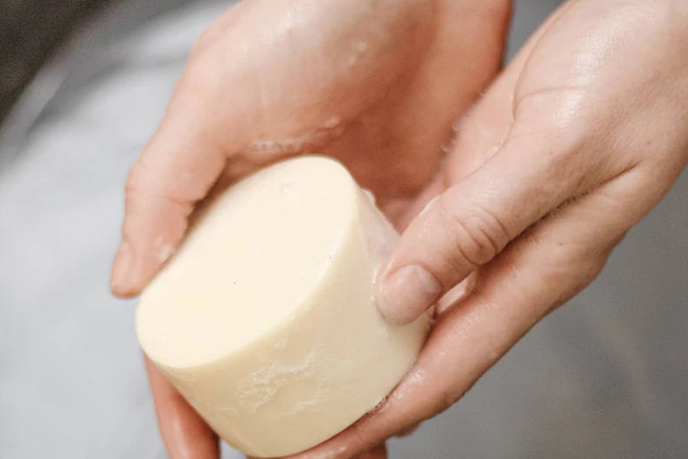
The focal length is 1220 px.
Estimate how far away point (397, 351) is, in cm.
29.1
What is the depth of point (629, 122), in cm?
28.2
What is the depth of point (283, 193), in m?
0.292
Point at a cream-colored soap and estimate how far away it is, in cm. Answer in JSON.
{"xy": [279, 311], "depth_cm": 26.7}
